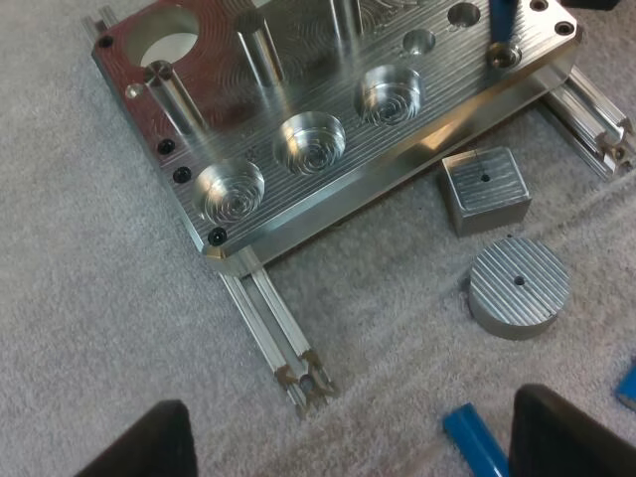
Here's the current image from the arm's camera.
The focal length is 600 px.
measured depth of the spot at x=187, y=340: 362 millimeters
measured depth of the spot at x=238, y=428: 337 millimeters
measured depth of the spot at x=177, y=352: 360 millimeters
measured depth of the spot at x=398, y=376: 335 millimeters
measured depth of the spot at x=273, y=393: 342 millimeters
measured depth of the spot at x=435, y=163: 383 millimeters
